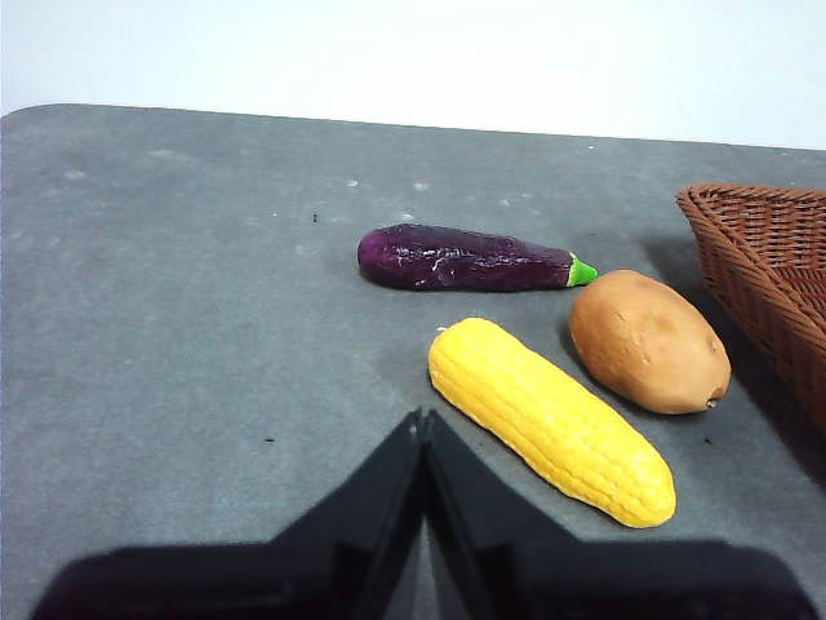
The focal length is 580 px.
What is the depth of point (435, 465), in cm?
10.2
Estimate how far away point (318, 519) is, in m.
0.084
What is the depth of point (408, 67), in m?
0.687
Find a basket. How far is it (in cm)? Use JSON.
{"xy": [762, 235], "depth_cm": 44.6}
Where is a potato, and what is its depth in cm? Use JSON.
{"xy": [643, 341], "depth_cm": 29.2}
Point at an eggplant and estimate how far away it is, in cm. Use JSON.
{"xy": [414, 257], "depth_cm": 38.2}
